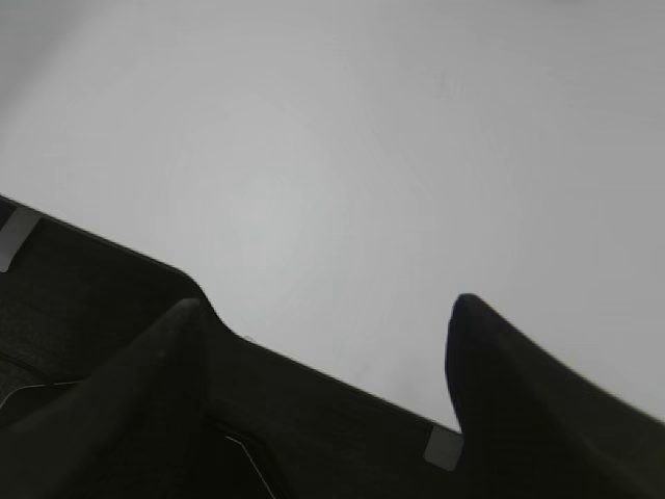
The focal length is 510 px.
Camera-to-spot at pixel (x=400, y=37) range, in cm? 39.9 cm.
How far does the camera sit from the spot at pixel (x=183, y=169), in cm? 35.5 cm.
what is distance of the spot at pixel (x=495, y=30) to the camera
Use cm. 40.2 cm.
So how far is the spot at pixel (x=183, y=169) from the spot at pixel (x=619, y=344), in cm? 30.0 cm.
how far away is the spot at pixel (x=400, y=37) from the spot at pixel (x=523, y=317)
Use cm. 23.0 cm.
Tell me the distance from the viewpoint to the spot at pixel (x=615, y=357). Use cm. 30.3 cm.
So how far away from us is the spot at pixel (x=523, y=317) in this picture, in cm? 31.3 cm.
